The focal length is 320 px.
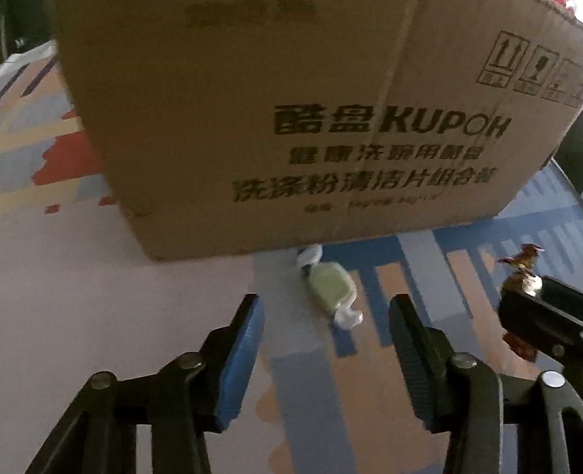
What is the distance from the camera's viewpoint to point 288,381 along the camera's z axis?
137 mm

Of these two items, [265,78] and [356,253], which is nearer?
[265,78]

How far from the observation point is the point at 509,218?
0.198m

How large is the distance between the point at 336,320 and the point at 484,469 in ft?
0.358

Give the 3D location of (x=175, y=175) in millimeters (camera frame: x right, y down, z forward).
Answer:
(-43, -22, 110)

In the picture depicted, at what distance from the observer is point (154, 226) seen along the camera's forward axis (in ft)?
0.440

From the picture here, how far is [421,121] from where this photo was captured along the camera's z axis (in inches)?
4.13

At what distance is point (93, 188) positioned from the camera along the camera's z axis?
7.57 inches

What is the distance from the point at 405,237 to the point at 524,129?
3.79 inches

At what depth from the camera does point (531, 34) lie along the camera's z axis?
0.226 ft

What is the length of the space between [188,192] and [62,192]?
149mm

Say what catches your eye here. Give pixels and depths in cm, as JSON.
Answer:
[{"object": "green candy", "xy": [330, 291], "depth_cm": 15.3}]

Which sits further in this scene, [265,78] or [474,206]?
[474,206]

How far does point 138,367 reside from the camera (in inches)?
5.29

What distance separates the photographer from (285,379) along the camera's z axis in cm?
13.8

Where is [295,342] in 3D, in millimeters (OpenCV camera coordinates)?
(1, 51, 148)

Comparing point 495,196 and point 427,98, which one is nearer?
point 427,98

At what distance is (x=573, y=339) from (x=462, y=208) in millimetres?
111
